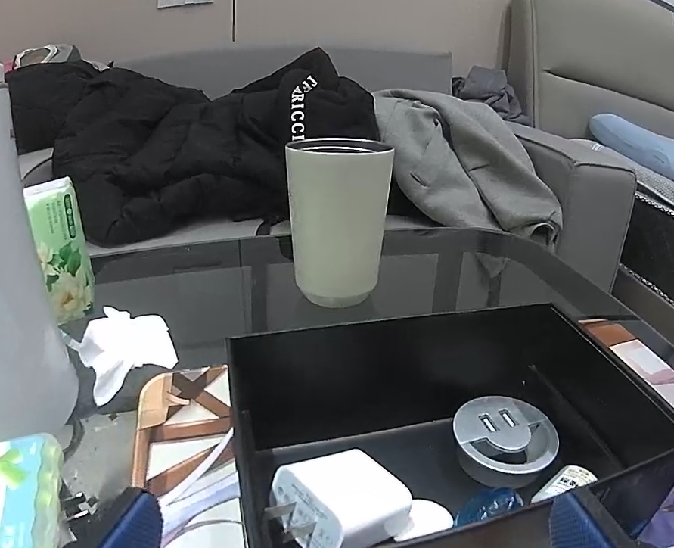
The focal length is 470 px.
Operator: Estimate the true distance between the spot at pixel x=217, y=338 and the spot at pixel x=423, y=376. Answer in a sentence.
Robot: I get 173 millimetres.
Operator: Estimate the true distance between the spot at pixel x=362, y=471 and the spot at pixel x=529, y=243. Answer in a sentence.
Robot: I get 462 millimetres.
Operator: Estimate the true distance between the spot at pixel x=352, y=438 and the spot at pixel x=630, y=73. Answer in a sentence.
Robot: I get 1725 millimetres.
Operator: Check whether the distance from the camera to the spot at pixel x=529, y=243 is below 260 millimetres. True or false?
Robot: false
Operator: Looking at this photo, what's the depth of the spot at pixel x=630, y=73? Tell me briefly.
Robot: Looks like 1325 millimetres.
Operator: Ranking the spot at pixel x=352, y=438 and the spot at pixel x=217, y=338 by distance from the camera, which comes out farther? Tell me briefly.
Robot: Looks like the spot at pixel x=217, y=338.
Operator: What's the distance from my viewpoint to the spot at pixel x=403, y=76? Tell me briefly.
Robot: Approximately 1308 millimetres.
Operator: Which sits further from the lens, the spot at pixel x=362, y=471 or the spot at pixel x=423, y=376? Answer in a sentence.
Robot: The spot at pixel x=423, y=376 is further.
